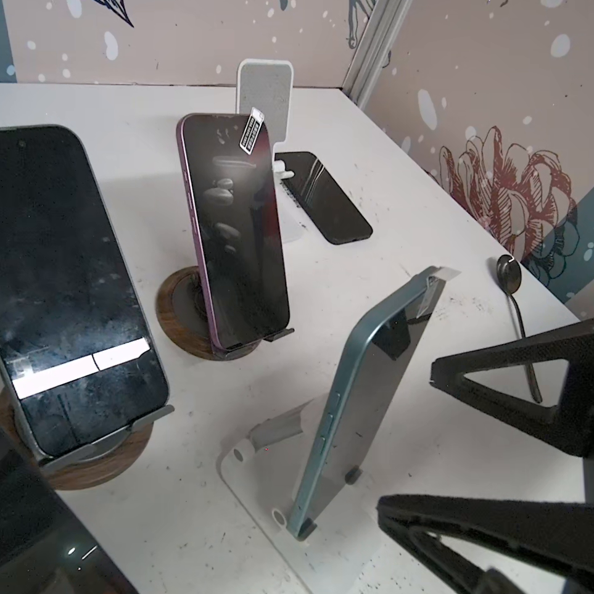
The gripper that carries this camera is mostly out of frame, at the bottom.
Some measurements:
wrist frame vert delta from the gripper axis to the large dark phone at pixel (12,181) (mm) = up 67
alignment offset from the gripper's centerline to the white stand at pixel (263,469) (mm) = left 3; down 108
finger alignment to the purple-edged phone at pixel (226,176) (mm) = left 26; up 60
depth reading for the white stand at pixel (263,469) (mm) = 285
